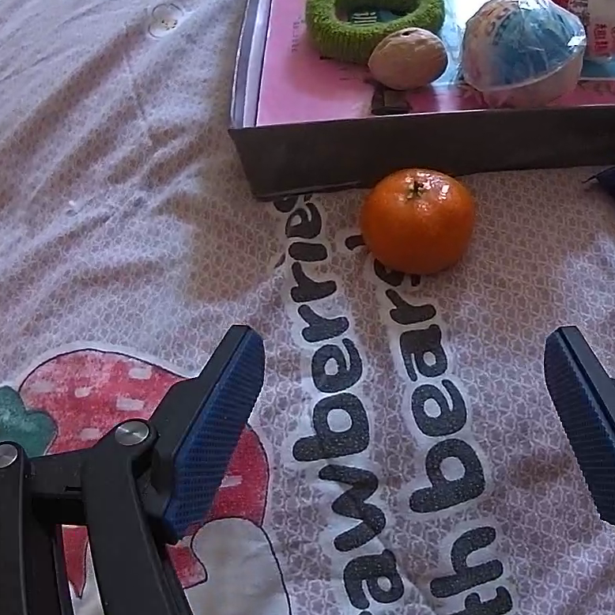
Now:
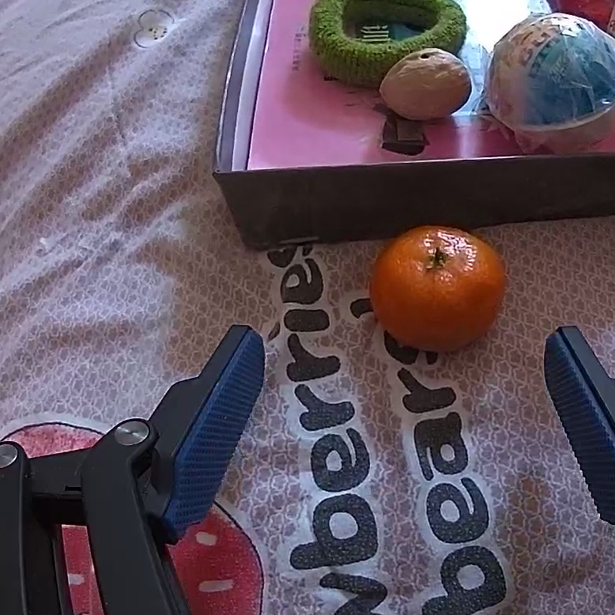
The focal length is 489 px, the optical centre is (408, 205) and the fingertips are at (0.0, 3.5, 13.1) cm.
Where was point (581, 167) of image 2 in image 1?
[545, 123]
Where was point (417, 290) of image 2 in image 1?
[402, 222]
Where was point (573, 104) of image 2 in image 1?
[530, 65]
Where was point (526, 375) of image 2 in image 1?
[497, 294]
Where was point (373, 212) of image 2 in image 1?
[364, 162]
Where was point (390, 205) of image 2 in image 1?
[378, 156]
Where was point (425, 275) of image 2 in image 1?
[406, 207]
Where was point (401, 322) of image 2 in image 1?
[388, 250]
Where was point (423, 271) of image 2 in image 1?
[404, 202]
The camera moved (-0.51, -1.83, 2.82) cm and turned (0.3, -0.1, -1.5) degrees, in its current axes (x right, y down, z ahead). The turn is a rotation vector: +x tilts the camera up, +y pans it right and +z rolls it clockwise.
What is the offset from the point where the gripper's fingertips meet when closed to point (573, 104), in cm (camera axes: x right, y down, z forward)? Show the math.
Same point in image 1: (530, 65)
Lens distortion: small
With the camera's turn undone = (530, 65) rotated by (-0.3, 0.1, 1.5) degrees = (534, 71)
Parallax in x = 534 - 573 = -39 px
Pixels from centre = 534 - 408 = 126 px
Depth = (focal length * move right - pixels from centre * move ahead) / parallax = (489 * (-0.51) - 126 * 2.82) / (-39) = (-249.39 - 355.32) / (-39) = -604.71 / (-39) = 15.5 cm
Right of the camera ~ 5.5 cm
Down from the camera ~ -3.4 cm
Offset = (right, down, depth) - fingertips = (5.5, -3.4, 15.5) - (0.0, 3.5, 13.1) = (5.5, -6.9, 2.4) cm
Between the fingers? no
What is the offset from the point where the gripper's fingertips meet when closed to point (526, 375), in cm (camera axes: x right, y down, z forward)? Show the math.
Same point in image 1: (497, 294)
Lens distortion: too large to triangulate
Depth by eye ~ 13.6 cm
Right of the camera ~ 3.5 cm
Down from the camera ~ 5.0 cm
Offset = (right, down, depth) - fingertips = (3.5, 5.0, 13.6) - (0.0, 3.5, 13.1) = (3.5, 1.5, 0.5) cm
Between the fingers? maybe
